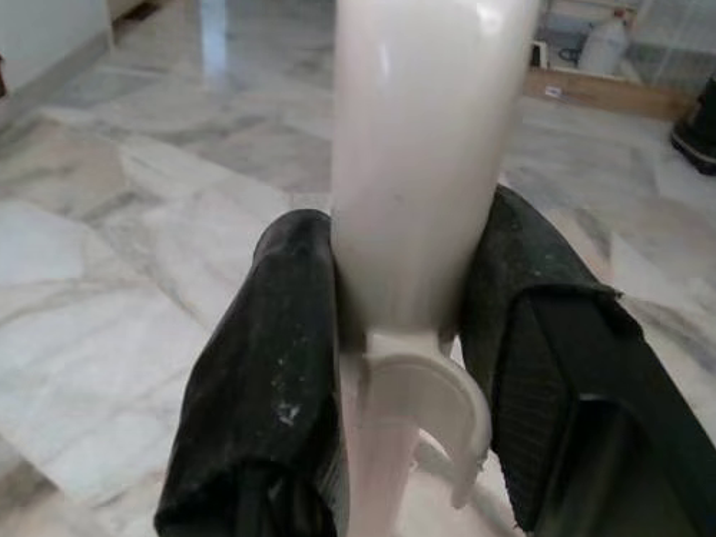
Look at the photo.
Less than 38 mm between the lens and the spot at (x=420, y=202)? No.
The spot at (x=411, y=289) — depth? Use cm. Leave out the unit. 7.5
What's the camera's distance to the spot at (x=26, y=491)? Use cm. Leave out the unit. 80.0
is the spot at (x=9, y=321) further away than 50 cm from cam Yes.
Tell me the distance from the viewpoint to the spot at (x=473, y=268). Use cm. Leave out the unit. 7.8
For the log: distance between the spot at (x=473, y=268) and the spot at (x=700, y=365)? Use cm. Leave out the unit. 124.6
